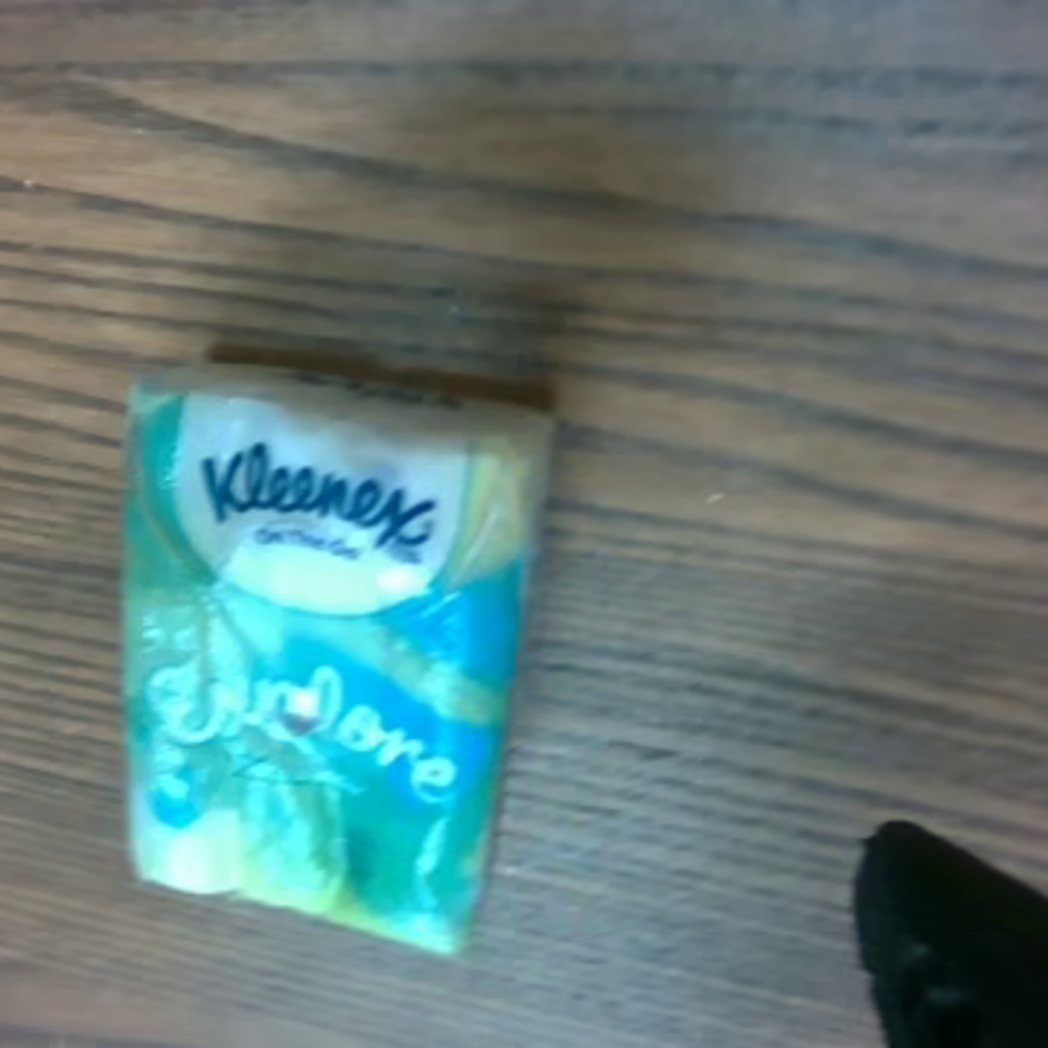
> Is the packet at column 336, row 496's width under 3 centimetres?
Nope.
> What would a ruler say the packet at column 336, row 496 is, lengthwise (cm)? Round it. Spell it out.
Seven centimetres.
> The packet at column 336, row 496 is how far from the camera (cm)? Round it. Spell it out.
Eleven centimetres.
